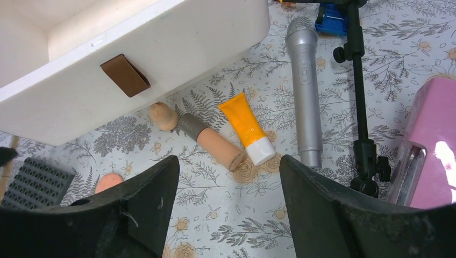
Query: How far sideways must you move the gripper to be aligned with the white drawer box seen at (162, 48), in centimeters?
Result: It comes to 5 cm to the left.
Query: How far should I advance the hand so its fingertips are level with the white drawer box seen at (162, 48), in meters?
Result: The white drawer box seen at (162, 48): 0.09 m.
